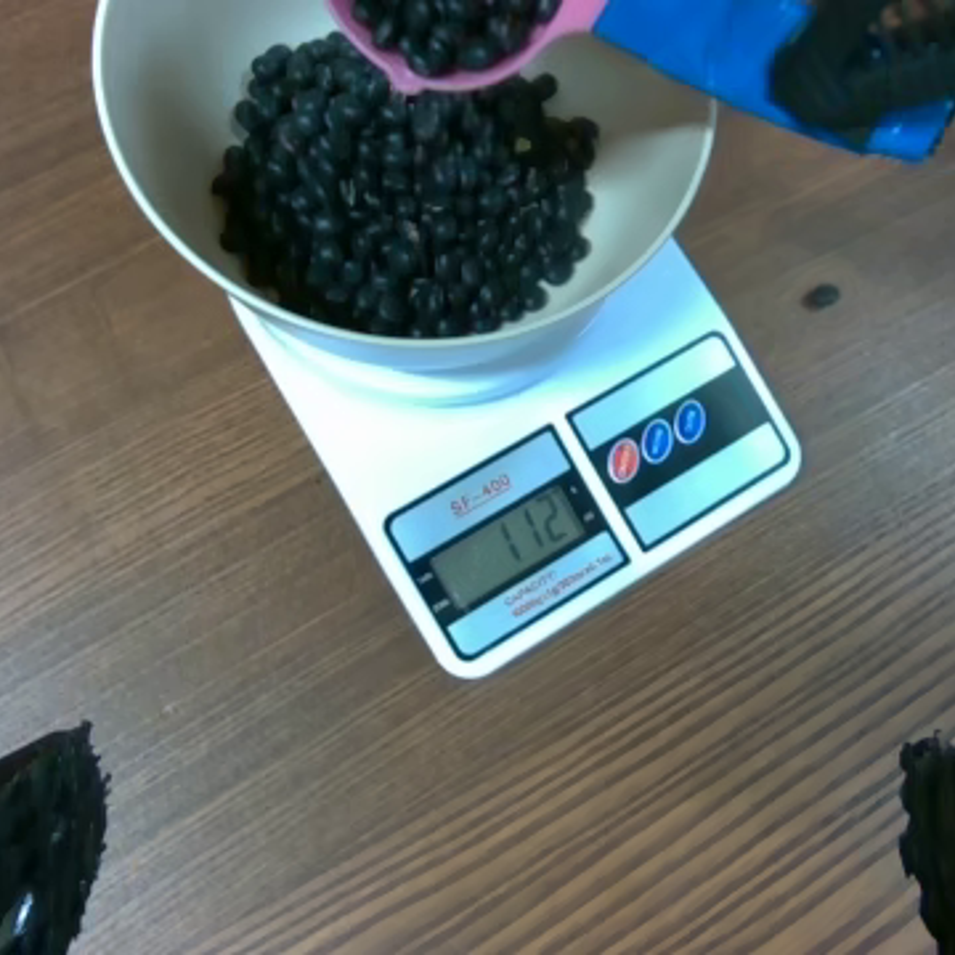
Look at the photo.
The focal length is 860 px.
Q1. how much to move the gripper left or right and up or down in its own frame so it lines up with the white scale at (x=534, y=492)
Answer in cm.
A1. Right: 0.4 centimetres, then down: 6.2 centimetres

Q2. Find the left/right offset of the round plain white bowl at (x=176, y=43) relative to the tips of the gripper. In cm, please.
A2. Left: 10.2 centimetres

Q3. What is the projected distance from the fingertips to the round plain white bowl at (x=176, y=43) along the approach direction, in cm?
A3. 21.1 centimetres

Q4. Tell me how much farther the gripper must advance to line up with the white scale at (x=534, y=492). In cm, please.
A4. 19.2 centimetres

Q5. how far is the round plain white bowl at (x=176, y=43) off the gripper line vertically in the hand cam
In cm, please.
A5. Up: 7.7 centimetres

